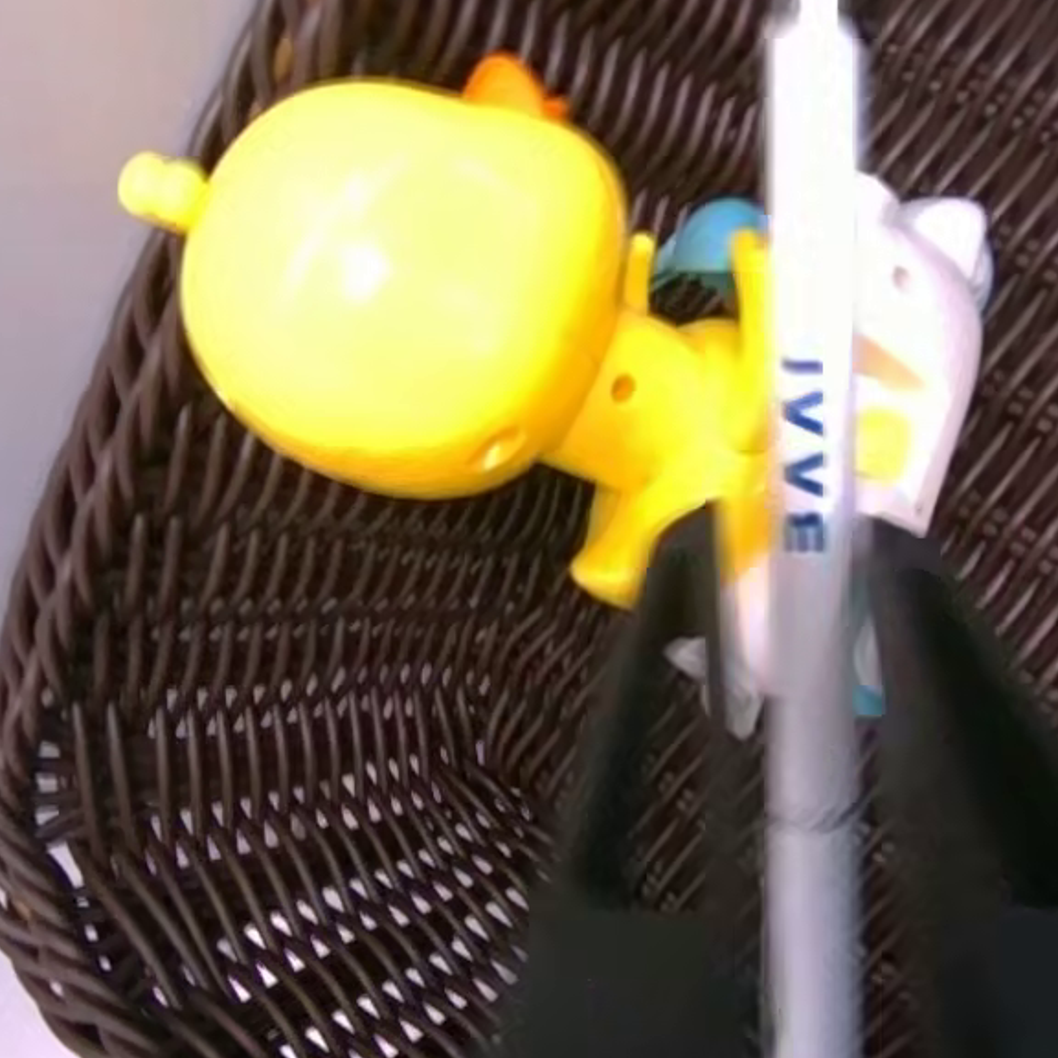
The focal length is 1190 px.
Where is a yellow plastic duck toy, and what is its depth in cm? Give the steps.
Position in the image: (432, 346)
Opposite edges: (353, 484), (600, 150)
Size in the image = √((600 − 353)² + (484 − 150)²) = 415 px
True size ≈ 5.2 cm
Depth = focal length × true size / size in the image = 1190 × 5.2 / 415 = 14.9 cm
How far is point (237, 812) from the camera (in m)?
0.225
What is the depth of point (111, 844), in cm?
20.6
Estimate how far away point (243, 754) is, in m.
0.227
